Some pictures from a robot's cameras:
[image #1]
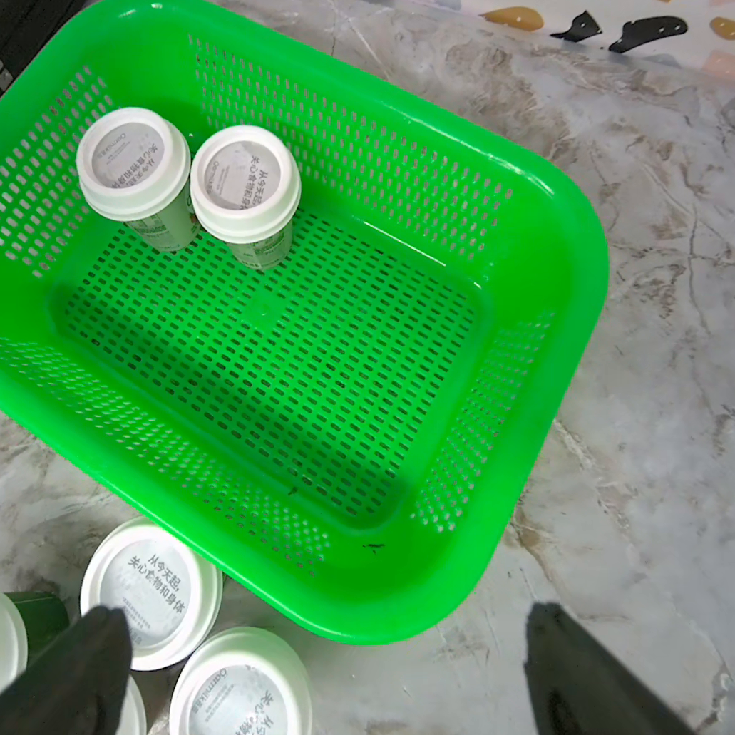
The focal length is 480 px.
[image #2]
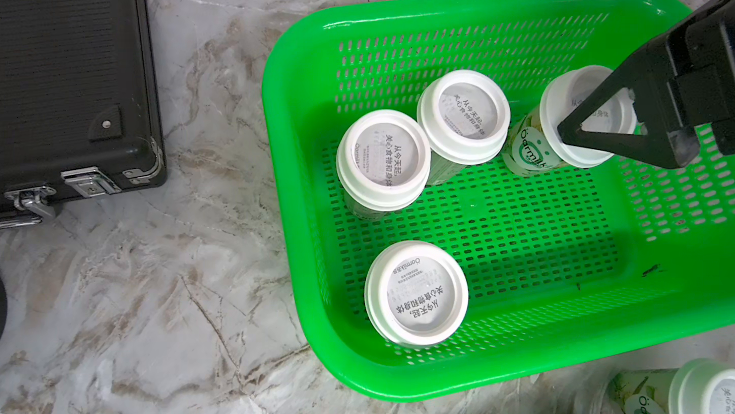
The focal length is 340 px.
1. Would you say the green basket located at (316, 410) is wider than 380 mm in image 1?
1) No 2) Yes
1)
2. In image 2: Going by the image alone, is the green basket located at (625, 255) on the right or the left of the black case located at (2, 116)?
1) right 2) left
1)
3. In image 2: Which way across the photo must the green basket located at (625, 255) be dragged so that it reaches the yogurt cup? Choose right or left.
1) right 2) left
2)
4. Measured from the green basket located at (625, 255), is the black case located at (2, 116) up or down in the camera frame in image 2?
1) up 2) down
1)
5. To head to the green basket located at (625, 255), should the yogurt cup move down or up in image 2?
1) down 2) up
1)
